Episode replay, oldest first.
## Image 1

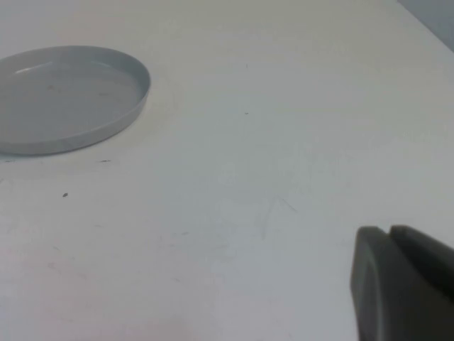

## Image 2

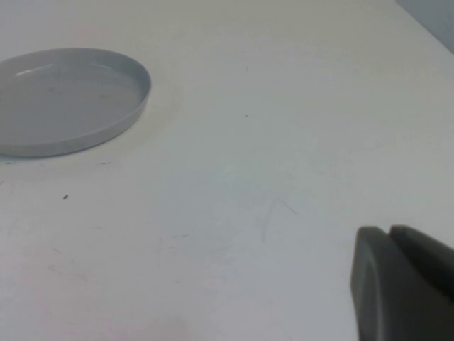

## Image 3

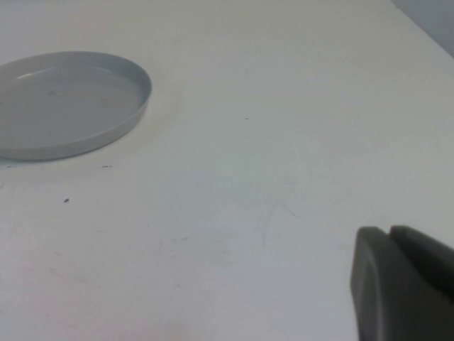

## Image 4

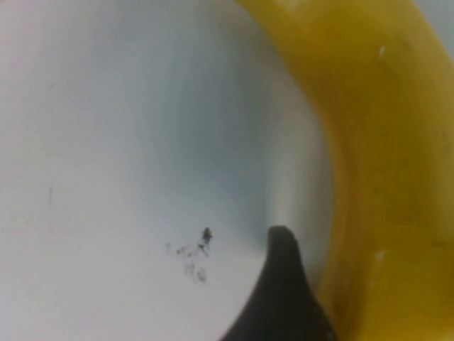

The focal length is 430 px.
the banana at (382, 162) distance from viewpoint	5.6 inches
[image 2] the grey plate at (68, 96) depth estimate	17.7 inches
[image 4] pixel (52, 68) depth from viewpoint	5.2 inches
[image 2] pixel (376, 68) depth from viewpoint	20.3 inches
